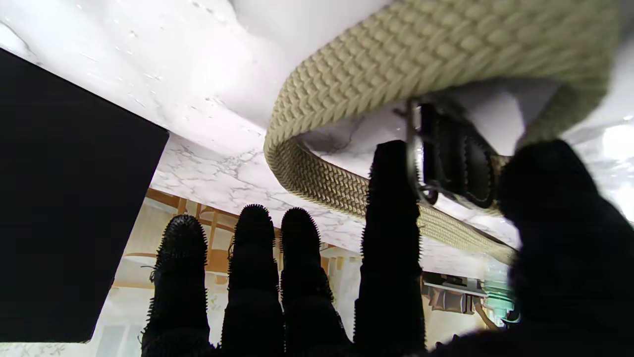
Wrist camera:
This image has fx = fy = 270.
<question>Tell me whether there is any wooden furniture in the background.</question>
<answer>Yes, there is wooden furniture in the background.</answer>
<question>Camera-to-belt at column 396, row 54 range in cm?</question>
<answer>Around 6.6 centimeters</answer>
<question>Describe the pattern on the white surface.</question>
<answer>Grey marble-like veining</answer>
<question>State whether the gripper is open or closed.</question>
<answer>The gripper is partly open, with its black fingers spread around part of the strap.</answer>
